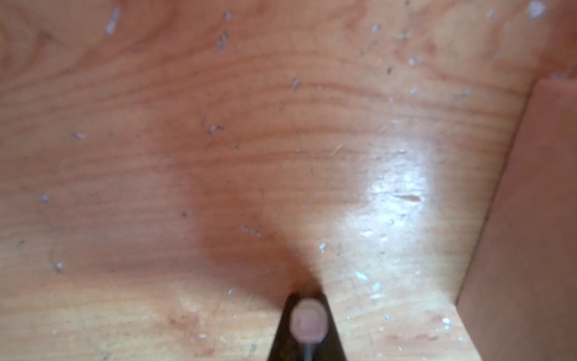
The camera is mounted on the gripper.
### Of the spot at pixel (438, 223) and the spot at pixel (531, 84), which one is farther from the camera?
the spot at pixel (438, 223)

### Estimate how far from the lens the spot at pixel (148, 209) is.
3.1 inches

### I'd like to know which is nearer the camera: the spot at pixel (520, 171) or the spot at pixel (63, 348).
the spot at pixel (520, 171)

### How much distance separates the camera from the spot at pixel (62, 151)?
2.8 inches

### What's the depth of the spot at pixel (31, 222) in this frame?
3.3 inches

